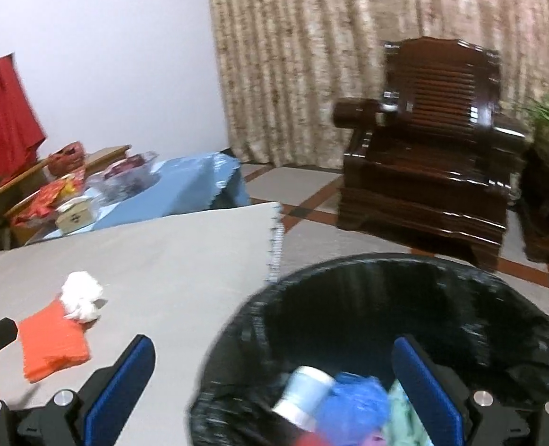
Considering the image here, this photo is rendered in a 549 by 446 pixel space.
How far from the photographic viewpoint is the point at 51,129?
1.36 m

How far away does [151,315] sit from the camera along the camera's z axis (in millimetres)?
346

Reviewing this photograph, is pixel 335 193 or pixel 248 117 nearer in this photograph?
pixel 335 193

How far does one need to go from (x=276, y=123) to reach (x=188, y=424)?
2.37 metres

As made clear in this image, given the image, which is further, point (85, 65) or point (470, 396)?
point (85, 65)

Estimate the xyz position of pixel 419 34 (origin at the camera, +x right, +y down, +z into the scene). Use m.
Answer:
(0.861, -1.174, 1.318)

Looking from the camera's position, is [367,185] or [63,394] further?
[367,185]

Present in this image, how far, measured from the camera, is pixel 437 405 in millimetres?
63

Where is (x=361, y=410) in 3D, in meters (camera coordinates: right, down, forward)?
(0.093, 0.195, 0.249)

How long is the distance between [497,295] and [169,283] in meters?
0.43

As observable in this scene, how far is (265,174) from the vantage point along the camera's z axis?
2.33m

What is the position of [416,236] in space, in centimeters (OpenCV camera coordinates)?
(67.5, 4.9, 126.0)

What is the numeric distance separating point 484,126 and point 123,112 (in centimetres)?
227.7

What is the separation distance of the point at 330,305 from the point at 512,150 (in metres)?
0.97

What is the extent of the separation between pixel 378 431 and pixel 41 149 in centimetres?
204.0

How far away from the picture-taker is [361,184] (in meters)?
1.25

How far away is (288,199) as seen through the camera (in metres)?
1.82

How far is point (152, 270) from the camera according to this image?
0.44 metres

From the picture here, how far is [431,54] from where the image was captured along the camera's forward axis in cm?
127.4

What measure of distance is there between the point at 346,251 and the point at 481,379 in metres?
1.02

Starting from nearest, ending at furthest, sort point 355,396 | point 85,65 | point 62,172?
point 355,396 → point 62,172 → point 85,65

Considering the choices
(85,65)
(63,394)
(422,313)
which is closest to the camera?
(63,394)

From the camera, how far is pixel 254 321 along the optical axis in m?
0.28
